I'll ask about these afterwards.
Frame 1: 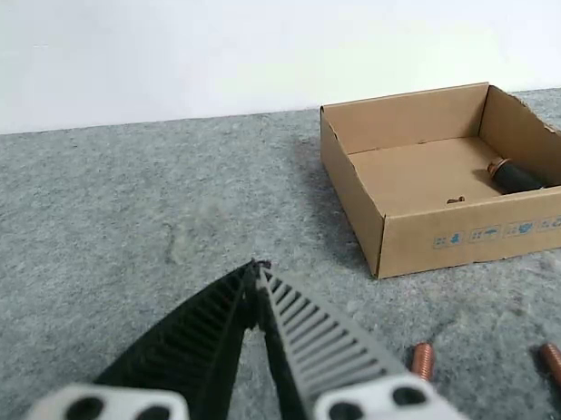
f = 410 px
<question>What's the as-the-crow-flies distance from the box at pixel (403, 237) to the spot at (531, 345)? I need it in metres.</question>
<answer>0.085 m</answer>
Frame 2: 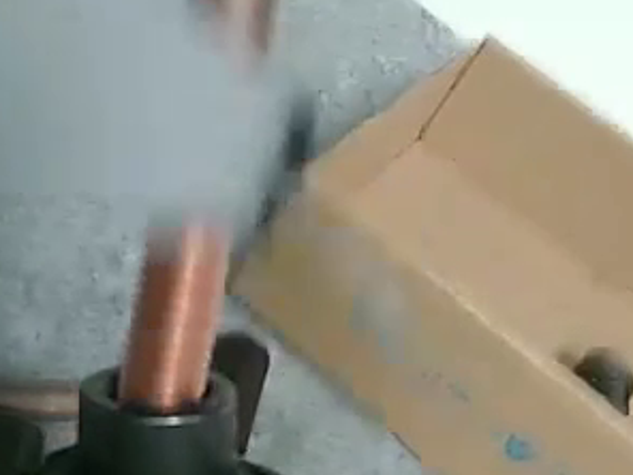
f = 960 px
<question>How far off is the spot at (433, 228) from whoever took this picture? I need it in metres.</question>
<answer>0.360 m</answer>
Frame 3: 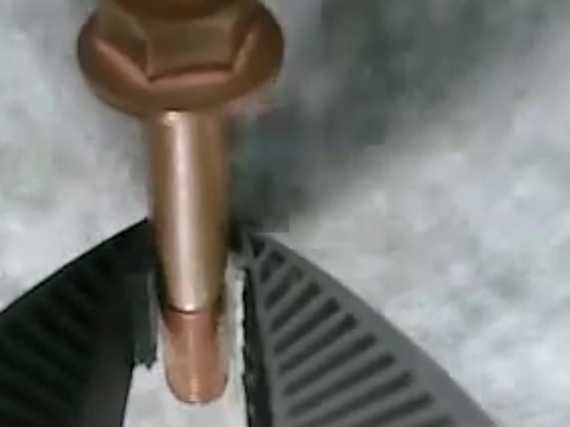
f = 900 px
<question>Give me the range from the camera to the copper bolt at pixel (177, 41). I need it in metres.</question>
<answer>0.088 m</answer>
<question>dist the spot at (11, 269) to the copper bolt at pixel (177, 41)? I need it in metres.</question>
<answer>0.070 m</answer>
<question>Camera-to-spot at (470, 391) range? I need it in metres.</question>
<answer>0.144 m</answer>
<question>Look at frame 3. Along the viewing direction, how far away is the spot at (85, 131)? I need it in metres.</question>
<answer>0.124 m</answer>
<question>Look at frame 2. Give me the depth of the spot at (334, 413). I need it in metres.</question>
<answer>0.274 m</answer>
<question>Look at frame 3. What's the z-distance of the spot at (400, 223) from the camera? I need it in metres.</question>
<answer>0.126 m</answer>
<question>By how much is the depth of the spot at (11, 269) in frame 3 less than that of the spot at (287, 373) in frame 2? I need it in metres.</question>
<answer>0.132 m</answer>
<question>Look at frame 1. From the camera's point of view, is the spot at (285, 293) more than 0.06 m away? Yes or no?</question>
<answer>Yes</answer>
